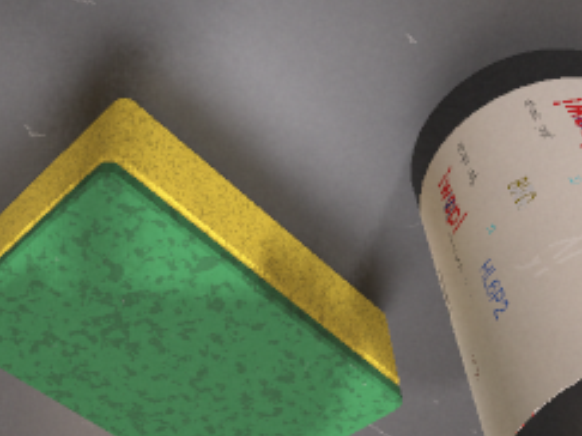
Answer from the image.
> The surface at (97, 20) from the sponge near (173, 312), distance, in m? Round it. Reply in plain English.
Measured point to point, the surface at (97, 20) and the sponge near (173, 312) are 0.07 meters apart.
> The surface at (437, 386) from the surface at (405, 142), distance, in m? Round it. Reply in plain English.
Measured point to point, the surface at (437, 386) and the surface at (405, 142) are 0.10 meters apart.
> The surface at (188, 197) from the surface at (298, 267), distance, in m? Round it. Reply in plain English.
Measured point to point, the surface at (188, 197) and the surface at (298, 267) are 0.04 meters apart.
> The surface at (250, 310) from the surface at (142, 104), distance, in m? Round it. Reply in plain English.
Measured point to point, the surface at (250, 310) and the surface at (142, 104) are 0.06 meters apart.
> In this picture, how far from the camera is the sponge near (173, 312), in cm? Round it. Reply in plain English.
The z-distance from the camera to the sponge near (173, 312) is 19 centimeters.
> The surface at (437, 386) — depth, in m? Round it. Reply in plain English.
Looking through the camera, the surface at (437, 386) is about 0.26 meters away.
